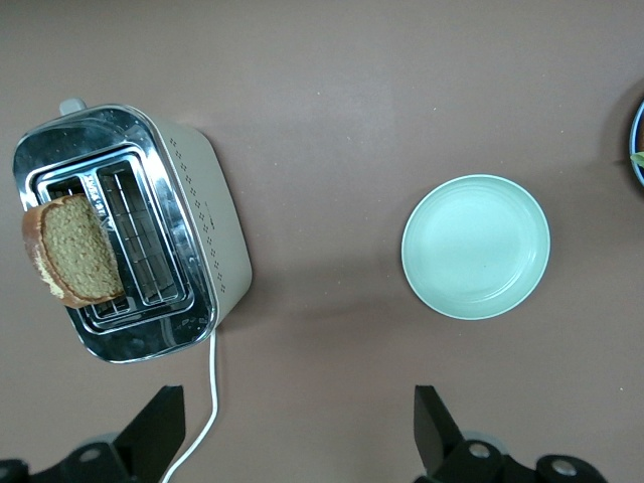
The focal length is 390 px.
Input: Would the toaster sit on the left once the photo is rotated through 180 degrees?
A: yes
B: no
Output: B
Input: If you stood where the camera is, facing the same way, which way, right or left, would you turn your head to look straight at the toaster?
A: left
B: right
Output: A
